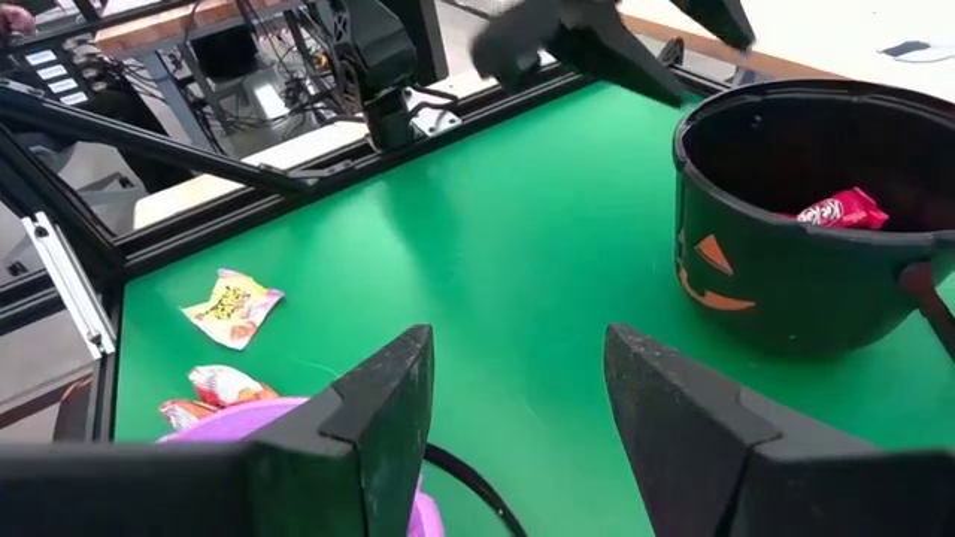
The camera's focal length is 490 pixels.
| end effector lateral offset to the yellow wrapper at pixel (232, 305) | left 10 in |
| forward gap from fingertips along the gripper's pointing direction to the yellow wrapper at pixel (232, 305) | 13 in |
